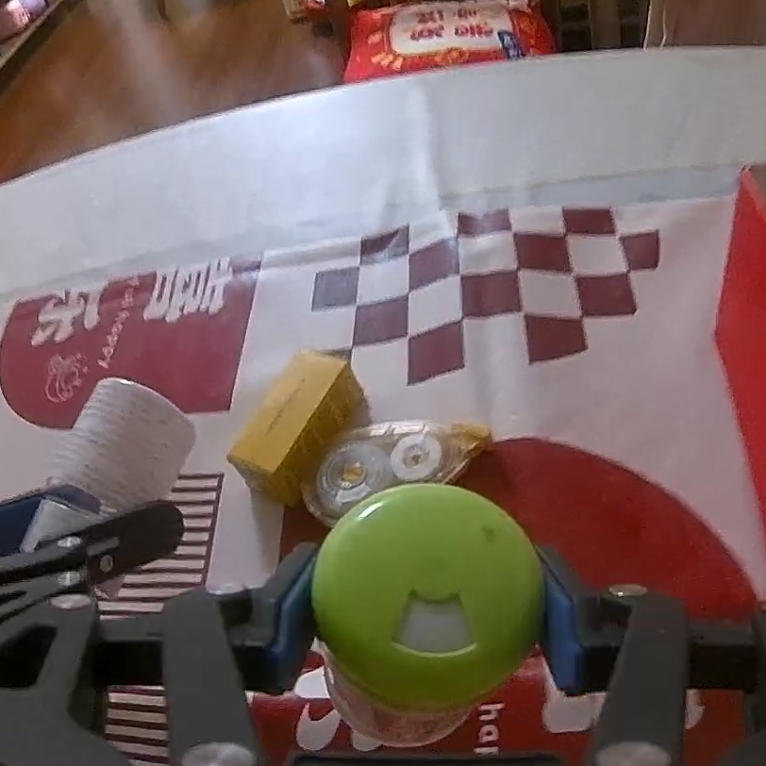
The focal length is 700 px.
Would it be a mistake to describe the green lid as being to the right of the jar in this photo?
No
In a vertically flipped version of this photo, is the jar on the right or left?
Left
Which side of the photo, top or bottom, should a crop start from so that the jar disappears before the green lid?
Top
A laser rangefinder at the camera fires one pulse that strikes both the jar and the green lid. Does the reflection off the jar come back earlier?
No
